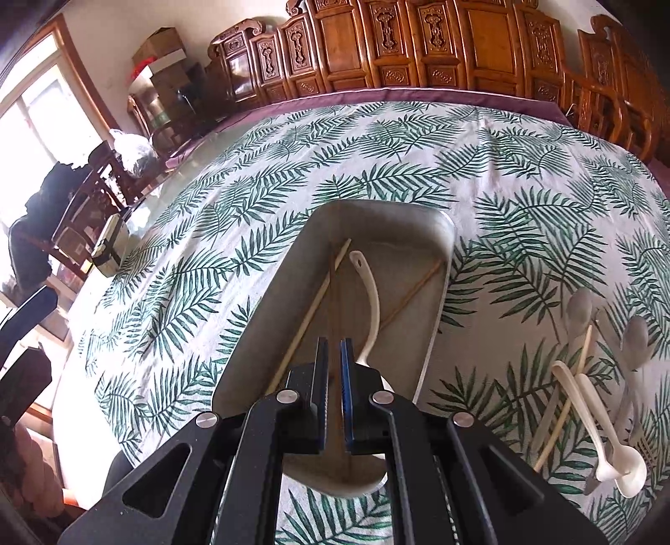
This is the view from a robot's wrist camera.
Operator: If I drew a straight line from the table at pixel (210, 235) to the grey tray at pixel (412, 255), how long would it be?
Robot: Approximately 29.1 cm.
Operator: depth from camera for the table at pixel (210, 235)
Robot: Approximately 35.4 cm.
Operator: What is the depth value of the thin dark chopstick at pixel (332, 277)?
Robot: Approximately 24.2 cm.
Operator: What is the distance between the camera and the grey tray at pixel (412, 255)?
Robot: Approximately 22.7 cm.
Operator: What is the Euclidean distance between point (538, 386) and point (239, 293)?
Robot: Approximately 29.5 cm.
